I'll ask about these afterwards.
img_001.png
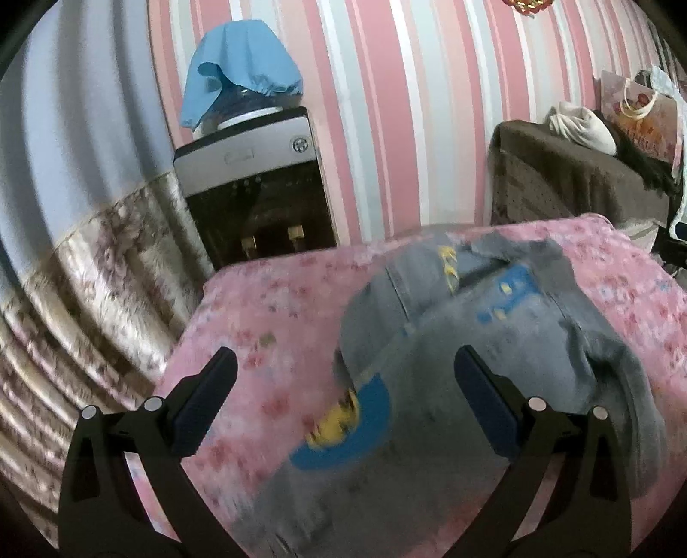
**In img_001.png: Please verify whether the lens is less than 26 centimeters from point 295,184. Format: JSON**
{"result": false}

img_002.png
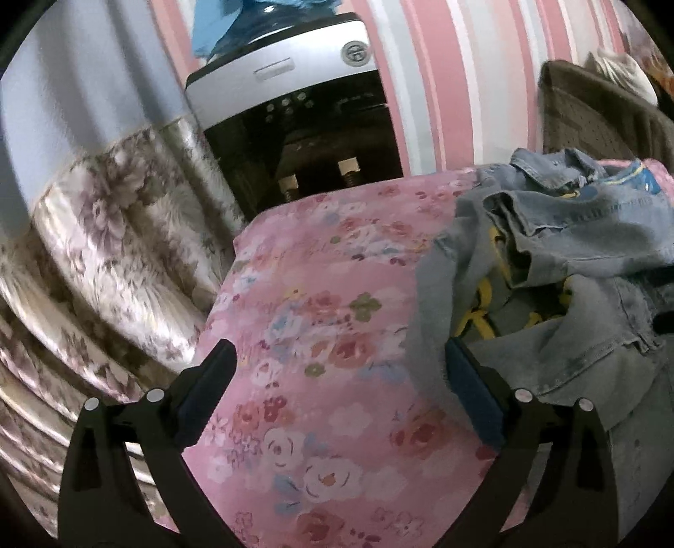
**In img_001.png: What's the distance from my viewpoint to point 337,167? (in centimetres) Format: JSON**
{"result_cm": 86.3}

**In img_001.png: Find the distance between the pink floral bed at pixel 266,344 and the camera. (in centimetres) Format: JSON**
{"result_cm": 35.2}

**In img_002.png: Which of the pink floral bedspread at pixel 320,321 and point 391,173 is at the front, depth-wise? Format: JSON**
{"result": "pink floral bedspread at pixel 320,321"}

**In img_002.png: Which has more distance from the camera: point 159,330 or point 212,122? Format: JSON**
{"result": "point 212,122"}

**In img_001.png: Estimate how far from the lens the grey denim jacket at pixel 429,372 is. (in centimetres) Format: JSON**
{"result_cm": 18.5}

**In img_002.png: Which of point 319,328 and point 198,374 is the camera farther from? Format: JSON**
{"result": "point 319,328"}

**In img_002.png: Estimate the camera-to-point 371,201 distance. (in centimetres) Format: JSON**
{"result_cm": 34.0}

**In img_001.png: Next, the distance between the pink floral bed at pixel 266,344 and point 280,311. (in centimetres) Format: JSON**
{"result_cm": 6.6}

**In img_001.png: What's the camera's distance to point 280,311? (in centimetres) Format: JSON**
{"result_cm": 40.5}

